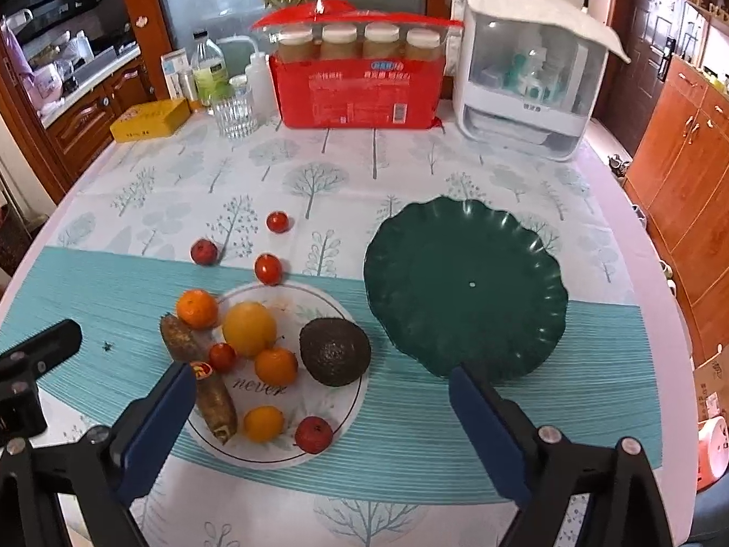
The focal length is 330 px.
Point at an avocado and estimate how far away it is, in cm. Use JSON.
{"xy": [335, 347], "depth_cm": 27.2}
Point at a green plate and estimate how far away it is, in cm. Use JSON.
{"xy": [461, 283], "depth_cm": 34.5}
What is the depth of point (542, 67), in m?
0.38
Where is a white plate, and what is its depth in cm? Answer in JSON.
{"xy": [293, 303], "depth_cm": 35.8}
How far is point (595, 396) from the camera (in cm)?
25.3
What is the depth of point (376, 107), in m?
0.51
